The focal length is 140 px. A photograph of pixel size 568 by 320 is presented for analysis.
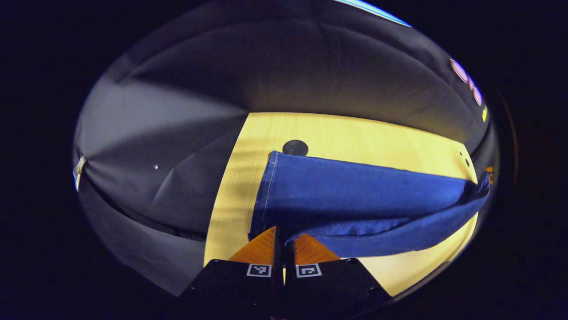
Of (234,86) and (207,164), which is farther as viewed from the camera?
(207,164)

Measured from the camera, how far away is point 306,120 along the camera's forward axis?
36.5 centimetres

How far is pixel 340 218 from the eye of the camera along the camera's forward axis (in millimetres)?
214

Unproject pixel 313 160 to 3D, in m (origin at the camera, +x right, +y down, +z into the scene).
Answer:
(0.061, -0.005, 0.285)

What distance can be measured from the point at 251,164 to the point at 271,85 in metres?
0.196

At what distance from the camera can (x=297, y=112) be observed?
374 mm

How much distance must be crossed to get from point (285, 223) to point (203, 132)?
0.330m

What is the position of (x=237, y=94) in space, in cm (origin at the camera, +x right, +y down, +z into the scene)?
(-10.6, -17.9, 28.4)

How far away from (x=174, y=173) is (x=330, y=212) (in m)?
0.424

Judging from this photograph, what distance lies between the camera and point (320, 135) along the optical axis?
0.333 m

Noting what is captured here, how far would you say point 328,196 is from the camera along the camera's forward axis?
243 mm

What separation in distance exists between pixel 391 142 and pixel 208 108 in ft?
1.637

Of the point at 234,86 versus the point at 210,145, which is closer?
the point at 234,86

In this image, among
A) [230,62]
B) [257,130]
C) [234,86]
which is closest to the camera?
[230,62]

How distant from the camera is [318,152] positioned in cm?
30.7

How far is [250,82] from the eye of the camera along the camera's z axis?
9.57 inches

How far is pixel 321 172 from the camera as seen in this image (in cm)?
27.0

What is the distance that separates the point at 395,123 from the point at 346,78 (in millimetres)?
273

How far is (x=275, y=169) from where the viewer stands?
0.282 metres

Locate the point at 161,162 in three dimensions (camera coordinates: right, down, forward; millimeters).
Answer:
(-340, 0, 287)

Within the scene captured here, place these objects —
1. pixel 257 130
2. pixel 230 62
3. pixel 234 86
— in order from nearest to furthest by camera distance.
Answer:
pixel 230 62 < pixel 234 86 < pixel 257 130

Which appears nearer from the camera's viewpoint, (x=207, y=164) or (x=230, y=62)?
(x=230, y=62)

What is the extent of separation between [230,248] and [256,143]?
265mm
